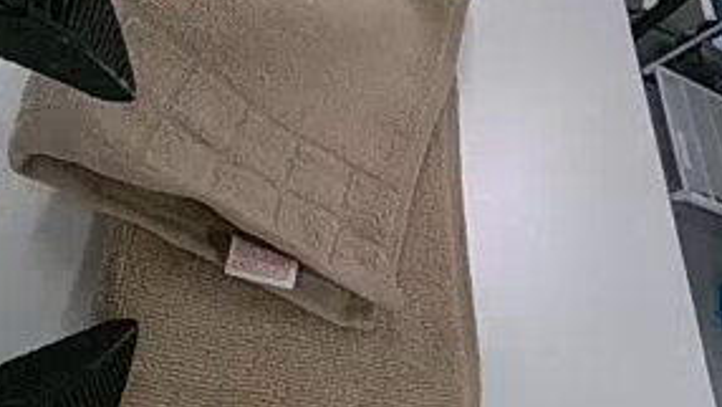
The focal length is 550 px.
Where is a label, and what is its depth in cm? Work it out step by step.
Position in the image: (261, 261)
Endpoints: (228, 254), (296, 275)
Size in pixels = √((296 − 228)² + (275 − 254)²) = 71 px
Real size ≈ 2.8 cm
Distance = focal length × real size ÷ size in pixels = 550 × 2.8 ÷ 71 = 21.7 cm
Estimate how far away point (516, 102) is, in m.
0.355
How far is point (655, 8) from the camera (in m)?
1.957
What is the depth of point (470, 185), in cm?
30.8
